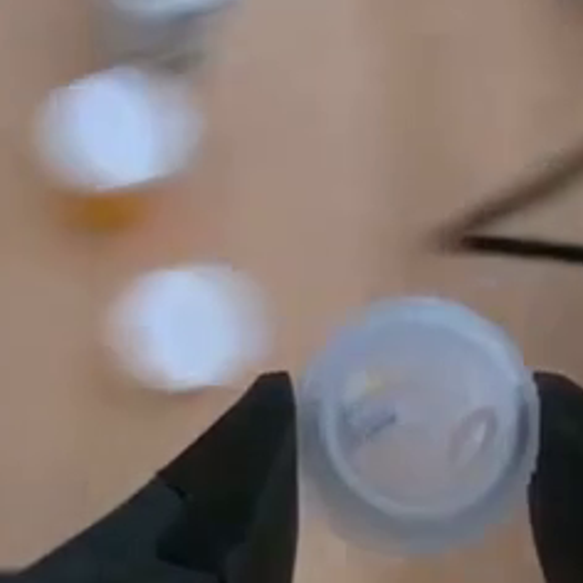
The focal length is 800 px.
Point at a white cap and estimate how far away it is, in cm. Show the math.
Location: (119, 119)
Edges: (98, 76), (134, 186)
Size in pixels = sqrt((134 - 98)^2 + (186 - 76)^2) = 116 px
True size ≈ 4.2 cm
Depth = focal length * true size / size in pixels = 800 * 4.2 / 116 = 29.0 cm
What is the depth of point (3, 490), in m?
0.299
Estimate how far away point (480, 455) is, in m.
0.103
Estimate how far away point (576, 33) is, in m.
0.456
